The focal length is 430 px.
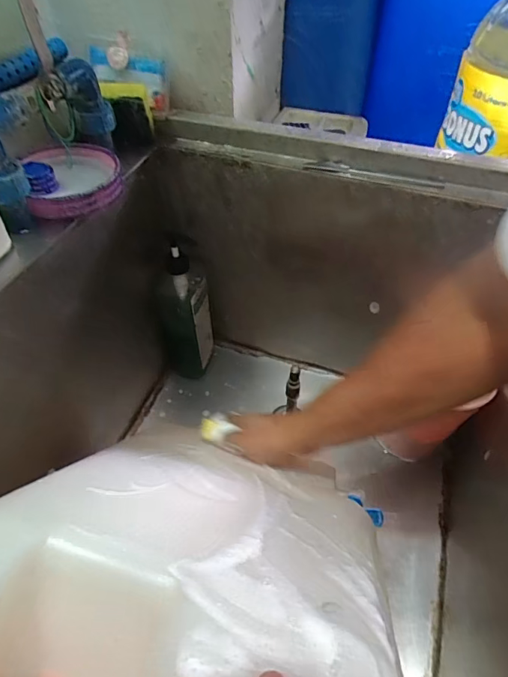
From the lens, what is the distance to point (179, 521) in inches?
12.94

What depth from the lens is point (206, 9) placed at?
52.5 cm

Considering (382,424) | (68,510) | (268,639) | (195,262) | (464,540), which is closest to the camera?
(268,639)

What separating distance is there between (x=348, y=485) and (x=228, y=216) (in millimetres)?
469

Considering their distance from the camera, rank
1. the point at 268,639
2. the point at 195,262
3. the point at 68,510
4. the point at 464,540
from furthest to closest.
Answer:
1. the point at 195,262
2. the point at 464,540
3. the point at 68,510
4. the point at 268,639

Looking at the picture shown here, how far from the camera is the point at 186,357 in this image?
813 mm

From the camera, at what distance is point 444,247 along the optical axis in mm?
547

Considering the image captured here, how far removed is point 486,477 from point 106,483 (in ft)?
1.891

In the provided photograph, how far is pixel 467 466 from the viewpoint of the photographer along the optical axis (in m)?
0.681

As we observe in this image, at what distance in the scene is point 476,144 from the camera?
675 millimetres

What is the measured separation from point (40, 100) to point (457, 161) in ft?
1.513

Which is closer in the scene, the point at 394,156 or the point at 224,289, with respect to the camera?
the point at 394,156

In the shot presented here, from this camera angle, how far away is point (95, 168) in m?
0.537

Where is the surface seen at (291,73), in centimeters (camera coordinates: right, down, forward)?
(6.6, -47.3, 76.6)

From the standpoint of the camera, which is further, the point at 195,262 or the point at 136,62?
the point at 195,262

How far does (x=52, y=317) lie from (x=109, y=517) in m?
0.641

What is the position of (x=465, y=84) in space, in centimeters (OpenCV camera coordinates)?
(32.4, -38.8, 65.6)

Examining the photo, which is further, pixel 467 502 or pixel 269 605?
pixel 467 502

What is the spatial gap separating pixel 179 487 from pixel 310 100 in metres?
0.754

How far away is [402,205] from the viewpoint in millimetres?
531

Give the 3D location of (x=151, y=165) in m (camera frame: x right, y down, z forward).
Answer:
(-0.145, -0.245, 0.607)

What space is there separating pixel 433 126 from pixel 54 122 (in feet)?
2.414

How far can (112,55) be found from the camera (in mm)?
565
